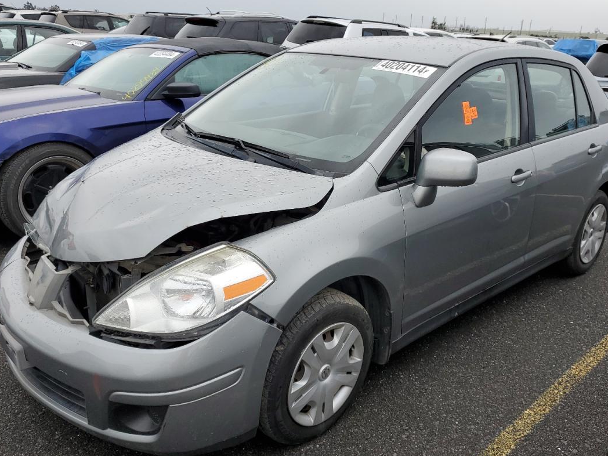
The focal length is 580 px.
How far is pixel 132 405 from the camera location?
6.67 ft

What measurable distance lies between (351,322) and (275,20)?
29.2 ft

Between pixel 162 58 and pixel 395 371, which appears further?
pixel 162 58

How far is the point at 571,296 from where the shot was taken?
386cm

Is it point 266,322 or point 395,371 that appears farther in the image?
point 395,371

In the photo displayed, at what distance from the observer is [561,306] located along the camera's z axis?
3725 mm

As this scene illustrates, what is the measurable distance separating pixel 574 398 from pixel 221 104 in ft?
8.02

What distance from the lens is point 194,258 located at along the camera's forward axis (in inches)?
83.4

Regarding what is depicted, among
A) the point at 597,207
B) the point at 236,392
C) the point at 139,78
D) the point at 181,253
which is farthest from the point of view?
the point at 139,78

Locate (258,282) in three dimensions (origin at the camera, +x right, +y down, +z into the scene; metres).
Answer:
(-0.16, 0.19, 2.06)

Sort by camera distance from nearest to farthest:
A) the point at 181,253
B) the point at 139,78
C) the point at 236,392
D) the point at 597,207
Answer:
the point at 236,392 < the point at 181,253 < the point at 597,207 < the point at 139,78

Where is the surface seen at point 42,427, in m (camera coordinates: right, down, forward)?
(-1.11, 0.85, 2.49)

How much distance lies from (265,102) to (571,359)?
2.20 m

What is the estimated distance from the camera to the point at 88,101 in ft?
15.9

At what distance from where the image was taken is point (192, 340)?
1961mm

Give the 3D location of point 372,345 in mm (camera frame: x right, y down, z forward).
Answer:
(311, 531, 2590)

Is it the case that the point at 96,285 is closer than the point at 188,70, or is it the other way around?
the point at 96,285

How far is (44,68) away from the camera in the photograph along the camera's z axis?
23.3 ft

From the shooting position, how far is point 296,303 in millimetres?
2131

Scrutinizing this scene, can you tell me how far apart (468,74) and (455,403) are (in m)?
1.62

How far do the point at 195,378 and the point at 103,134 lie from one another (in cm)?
326

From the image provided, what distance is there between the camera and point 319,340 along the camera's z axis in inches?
90.3

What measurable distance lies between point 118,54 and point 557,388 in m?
4.92
